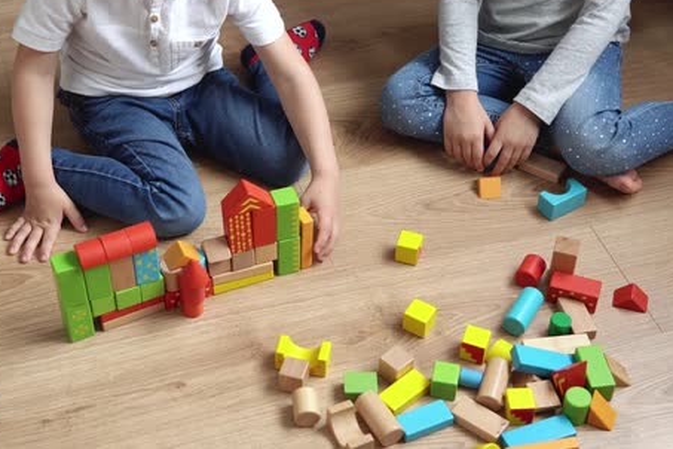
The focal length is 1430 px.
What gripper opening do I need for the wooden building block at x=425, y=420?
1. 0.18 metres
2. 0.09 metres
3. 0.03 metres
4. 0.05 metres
3
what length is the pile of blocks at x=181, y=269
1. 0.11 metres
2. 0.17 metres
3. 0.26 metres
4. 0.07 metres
3
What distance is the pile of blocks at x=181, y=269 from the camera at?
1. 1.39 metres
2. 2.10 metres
1
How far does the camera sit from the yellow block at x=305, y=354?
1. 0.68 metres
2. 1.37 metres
2
